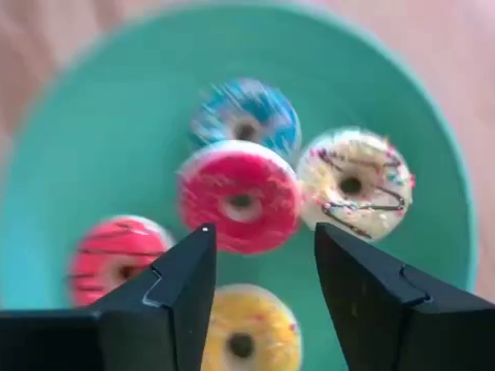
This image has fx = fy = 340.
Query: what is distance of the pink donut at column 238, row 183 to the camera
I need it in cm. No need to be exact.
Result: 12 cm
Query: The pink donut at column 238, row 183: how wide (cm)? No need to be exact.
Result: 4 cm
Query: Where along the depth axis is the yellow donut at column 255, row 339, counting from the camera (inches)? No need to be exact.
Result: 5 in
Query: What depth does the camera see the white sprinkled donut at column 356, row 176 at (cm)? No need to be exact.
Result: 13 cm
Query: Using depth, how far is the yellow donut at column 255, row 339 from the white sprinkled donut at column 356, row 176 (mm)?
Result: 75 mm
